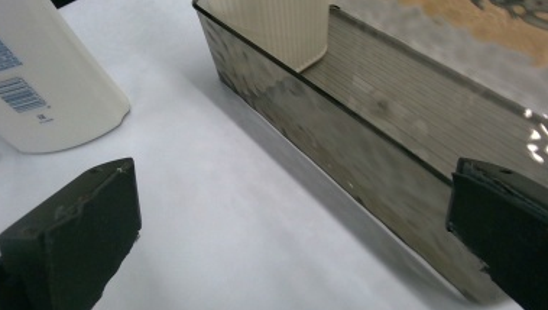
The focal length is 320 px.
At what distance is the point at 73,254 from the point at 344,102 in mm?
230

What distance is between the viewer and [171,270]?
19.9 centimetres

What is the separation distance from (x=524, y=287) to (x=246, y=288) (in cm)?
14.8

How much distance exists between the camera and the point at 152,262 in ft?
0.664

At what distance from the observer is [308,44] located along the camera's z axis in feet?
0.843

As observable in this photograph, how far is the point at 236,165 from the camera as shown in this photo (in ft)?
0.775

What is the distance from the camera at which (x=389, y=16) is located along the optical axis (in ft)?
0.934

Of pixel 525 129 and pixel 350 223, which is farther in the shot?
pixel 525 129

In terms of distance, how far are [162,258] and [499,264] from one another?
0.184 metres

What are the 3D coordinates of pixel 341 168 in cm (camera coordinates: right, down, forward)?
(4.2, 0.8, 19.8)

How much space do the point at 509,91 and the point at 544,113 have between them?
1.04 inches

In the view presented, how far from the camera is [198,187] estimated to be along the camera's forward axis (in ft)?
0.752

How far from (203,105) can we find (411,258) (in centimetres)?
19.6

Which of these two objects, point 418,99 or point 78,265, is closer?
point 78,265

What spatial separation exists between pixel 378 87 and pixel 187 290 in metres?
0.210

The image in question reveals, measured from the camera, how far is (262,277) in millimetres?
192

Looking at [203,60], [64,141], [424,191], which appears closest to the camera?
[424,191]

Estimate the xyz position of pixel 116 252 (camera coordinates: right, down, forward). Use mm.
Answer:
(-39, 24, 76)

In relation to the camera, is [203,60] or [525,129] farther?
[203,60]

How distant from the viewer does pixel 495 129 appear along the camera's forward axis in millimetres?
232

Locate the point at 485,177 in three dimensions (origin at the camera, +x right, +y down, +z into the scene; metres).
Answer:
(0.052, 0.005, 0.079)

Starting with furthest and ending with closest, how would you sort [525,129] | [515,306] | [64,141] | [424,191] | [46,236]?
[64,141] → [525,129] → [515,306] → [424,191] → [46,236]

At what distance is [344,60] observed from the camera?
285 mm
